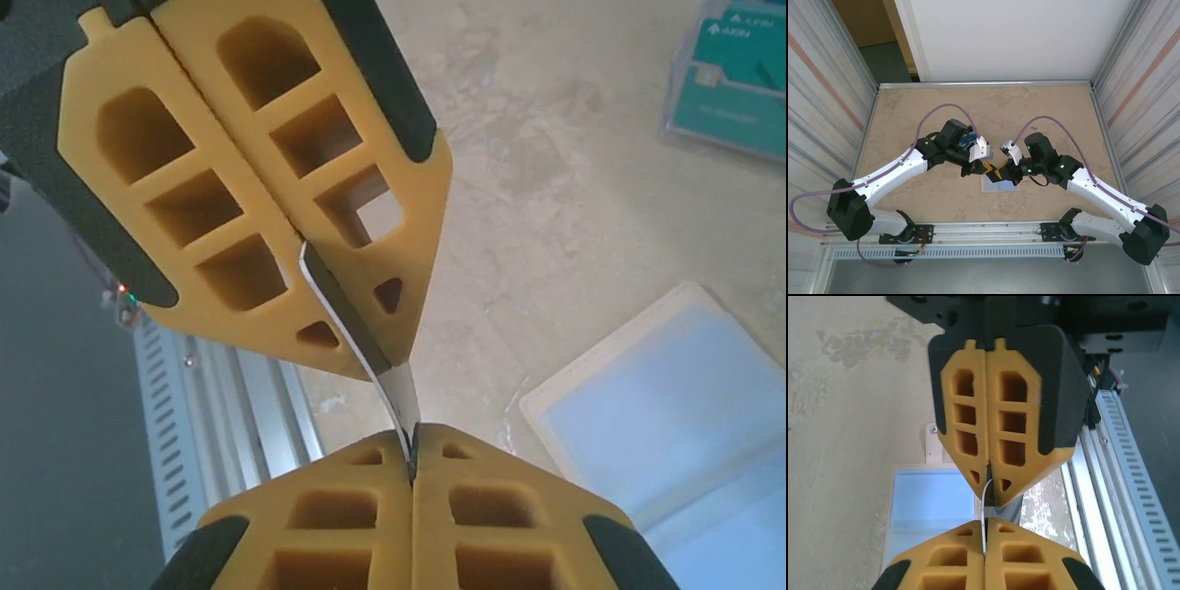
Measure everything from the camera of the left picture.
Estimate the sideways and vertical offset of the thin credit card located at [399, 393] from the gripper's line of sight.
Answer: left: 3 mm, then up: 13 mm
